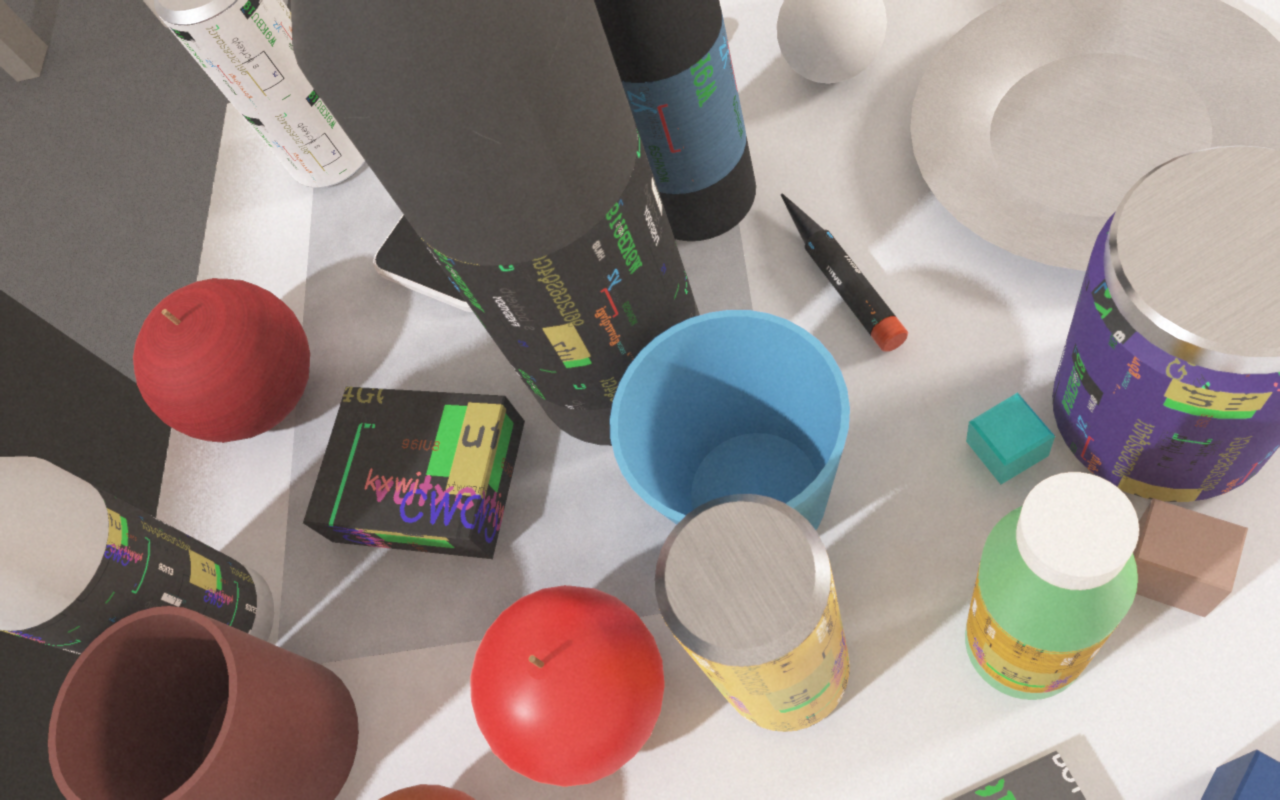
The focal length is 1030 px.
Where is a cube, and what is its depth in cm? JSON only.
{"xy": [1009, 438], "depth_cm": 41.8}
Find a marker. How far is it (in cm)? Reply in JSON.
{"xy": [848, 281], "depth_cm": 47.7}
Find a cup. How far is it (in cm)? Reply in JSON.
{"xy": [731, 415], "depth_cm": 45.3}
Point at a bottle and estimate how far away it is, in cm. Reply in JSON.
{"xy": [1052, 585], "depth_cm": 29.3}
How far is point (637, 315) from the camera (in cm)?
39.9
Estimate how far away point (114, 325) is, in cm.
186.3
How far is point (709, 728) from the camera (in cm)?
41.8
